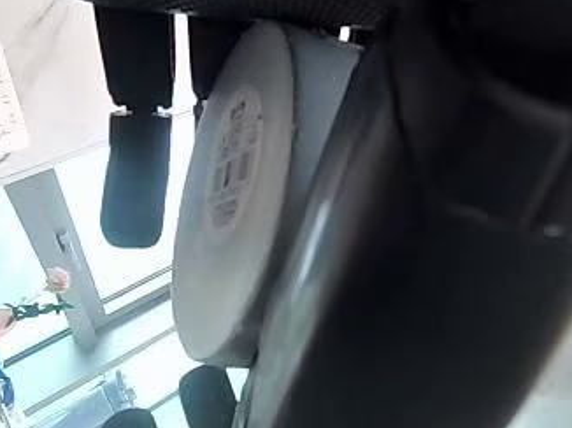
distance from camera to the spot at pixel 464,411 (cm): 7.2
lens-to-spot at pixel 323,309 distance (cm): 6.8
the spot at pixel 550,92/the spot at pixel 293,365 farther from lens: spot at pixel 293,365
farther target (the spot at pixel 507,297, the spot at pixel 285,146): spot at pixel 285,146
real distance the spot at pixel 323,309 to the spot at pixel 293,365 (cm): 1.1
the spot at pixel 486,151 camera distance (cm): 5.3
